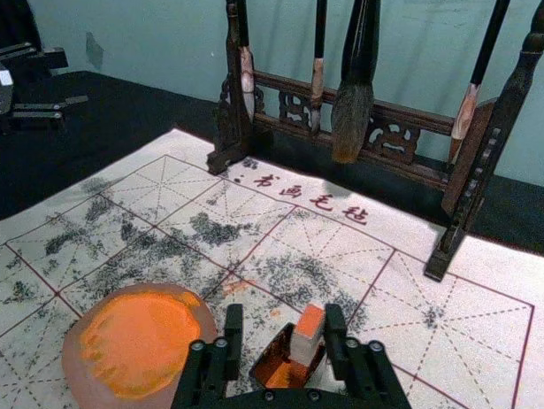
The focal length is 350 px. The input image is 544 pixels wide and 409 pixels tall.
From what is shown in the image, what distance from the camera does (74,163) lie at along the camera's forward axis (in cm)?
43.4

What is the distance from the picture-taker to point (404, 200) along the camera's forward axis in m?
0.340

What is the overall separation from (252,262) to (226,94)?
0.183m

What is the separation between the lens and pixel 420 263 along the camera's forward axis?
0.280 meters

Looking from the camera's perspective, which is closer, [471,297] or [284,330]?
[284,330]

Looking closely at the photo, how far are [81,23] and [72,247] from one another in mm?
554

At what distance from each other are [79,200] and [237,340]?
30.7 cm

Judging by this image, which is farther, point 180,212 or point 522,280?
point 180,212

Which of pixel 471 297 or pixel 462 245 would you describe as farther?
pixel 462 245

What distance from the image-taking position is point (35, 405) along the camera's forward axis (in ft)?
0.686

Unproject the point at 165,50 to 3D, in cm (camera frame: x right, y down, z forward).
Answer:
(-17.5, -25.3, 57.1)

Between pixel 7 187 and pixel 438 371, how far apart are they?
0.465m

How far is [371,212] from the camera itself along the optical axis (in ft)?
1.083

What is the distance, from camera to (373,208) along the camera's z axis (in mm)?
333

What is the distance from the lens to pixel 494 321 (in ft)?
0.779

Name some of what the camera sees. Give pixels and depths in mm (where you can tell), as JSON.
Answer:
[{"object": "block", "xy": [308, 335]}, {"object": "small dark box", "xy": [269, 358], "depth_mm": 194}]

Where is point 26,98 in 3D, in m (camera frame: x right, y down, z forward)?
(-0.443, -0.191, 0.619)

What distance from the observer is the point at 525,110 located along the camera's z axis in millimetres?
330
